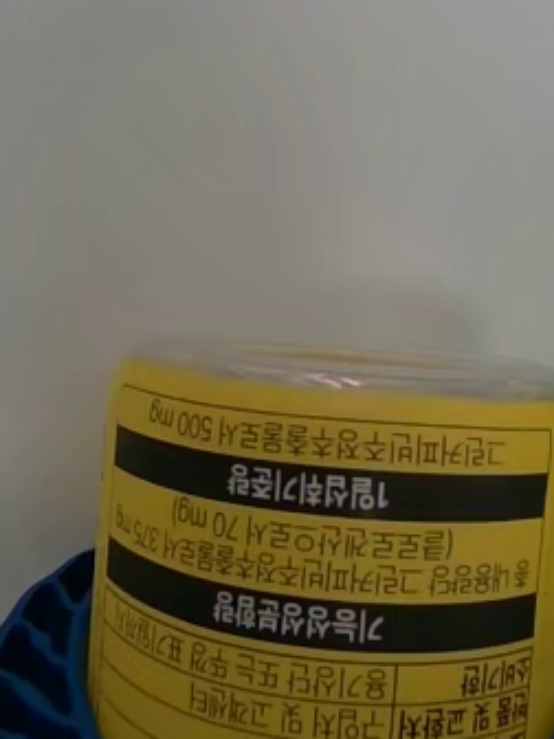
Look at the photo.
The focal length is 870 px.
Prompt: Checking: how far is the yellow-label bottle at (341,608) from the spot at pixel (291,581)?
Response: 6 mm

Prompt: Checking: how far is the spot at pixel (3,170) from the spot at pixel (36,229)?
Response: 10 mm

Prompt: Checking: how far is the spot at pixel (203,29) from the spot at pixel (69,146)?
Response: 30 mm

